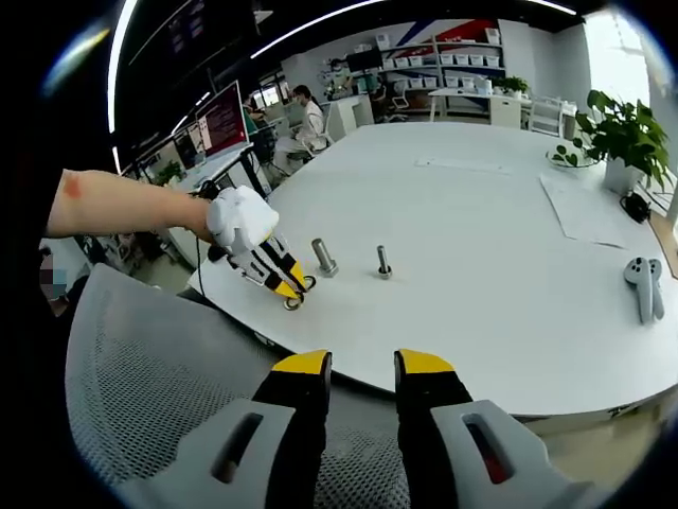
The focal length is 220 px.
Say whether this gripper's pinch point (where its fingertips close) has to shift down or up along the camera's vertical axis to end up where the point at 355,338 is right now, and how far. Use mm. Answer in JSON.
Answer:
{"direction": "down", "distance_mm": 54}

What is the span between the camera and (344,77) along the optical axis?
3632 mm

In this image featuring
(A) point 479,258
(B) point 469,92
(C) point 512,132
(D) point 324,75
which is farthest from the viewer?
(D) point 324,75

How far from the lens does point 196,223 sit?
246 mm

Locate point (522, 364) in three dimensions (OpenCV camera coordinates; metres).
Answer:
(0.200, 0.130, 0.181)

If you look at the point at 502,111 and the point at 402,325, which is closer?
the point at 402,325

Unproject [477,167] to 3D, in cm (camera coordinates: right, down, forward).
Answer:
(35.6, -24.7, 53.2)

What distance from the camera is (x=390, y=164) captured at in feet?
2.125

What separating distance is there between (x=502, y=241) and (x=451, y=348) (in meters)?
0.217

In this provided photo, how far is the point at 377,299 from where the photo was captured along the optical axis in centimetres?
31.0

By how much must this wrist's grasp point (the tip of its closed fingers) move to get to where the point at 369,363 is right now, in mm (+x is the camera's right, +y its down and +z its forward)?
(9, 75, 117)

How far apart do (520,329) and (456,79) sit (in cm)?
533.6

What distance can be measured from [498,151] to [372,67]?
3.609 m

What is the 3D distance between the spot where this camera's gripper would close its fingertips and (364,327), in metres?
0.160

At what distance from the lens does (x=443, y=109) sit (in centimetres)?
355.1

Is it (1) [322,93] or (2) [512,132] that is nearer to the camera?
(2) [512,132]

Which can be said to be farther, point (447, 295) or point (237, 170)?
point (237, 170)

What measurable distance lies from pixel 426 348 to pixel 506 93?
3.523 meters

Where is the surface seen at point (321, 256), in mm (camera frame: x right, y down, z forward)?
(-47, 4, 346)

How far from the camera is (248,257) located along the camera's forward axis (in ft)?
0.931

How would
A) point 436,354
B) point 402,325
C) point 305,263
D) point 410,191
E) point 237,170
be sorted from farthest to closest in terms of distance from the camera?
point 237,170
point 410,191
point 305,263
point 402,325
point 436,354

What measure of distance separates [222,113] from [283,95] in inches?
188.95

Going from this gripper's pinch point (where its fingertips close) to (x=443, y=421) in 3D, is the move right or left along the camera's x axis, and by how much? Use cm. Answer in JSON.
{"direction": "right", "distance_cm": 1.7}

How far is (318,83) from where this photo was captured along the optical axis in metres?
3.795

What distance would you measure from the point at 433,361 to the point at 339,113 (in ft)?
11.774

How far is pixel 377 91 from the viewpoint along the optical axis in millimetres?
3335

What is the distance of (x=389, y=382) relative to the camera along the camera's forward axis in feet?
0.725
